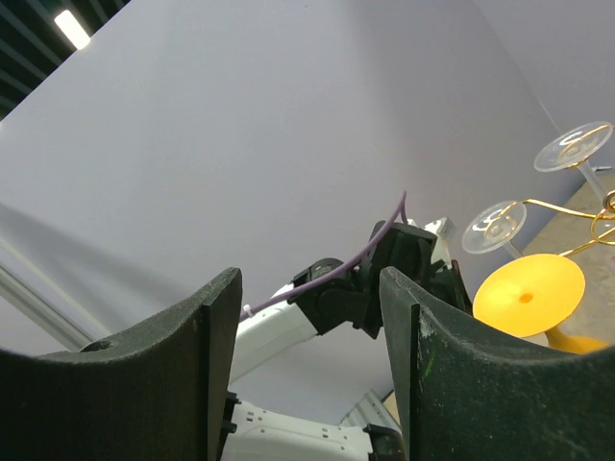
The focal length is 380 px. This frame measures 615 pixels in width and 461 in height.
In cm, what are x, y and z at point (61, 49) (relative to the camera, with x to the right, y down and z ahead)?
(-176.2, -130.2, 260.5)

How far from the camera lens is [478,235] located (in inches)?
14.69

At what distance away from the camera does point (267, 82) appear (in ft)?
2.46

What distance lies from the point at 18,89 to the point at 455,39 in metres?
3.01

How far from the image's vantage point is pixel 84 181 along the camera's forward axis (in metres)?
0.71

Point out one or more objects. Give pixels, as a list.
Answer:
- clear glasses (495, 226)

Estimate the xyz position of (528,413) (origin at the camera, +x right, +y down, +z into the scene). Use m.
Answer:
(0.030, 0.025, 0.053)

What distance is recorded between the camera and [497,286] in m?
0.28

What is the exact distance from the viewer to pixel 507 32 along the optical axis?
2.593ft

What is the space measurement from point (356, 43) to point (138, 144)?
478mm

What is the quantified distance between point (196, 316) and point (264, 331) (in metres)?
0.34

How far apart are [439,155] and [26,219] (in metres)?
0.84

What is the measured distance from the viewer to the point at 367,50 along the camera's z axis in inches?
30.41

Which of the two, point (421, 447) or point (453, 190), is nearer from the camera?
point (421, 447)

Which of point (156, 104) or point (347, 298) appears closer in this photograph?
point (347, 298)

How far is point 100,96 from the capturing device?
70.4 cm

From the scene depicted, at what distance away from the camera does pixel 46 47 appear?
8.169 ft

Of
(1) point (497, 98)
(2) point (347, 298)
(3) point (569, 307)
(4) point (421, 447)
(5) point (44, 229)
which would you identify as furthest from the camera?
(1) point (497, 98)
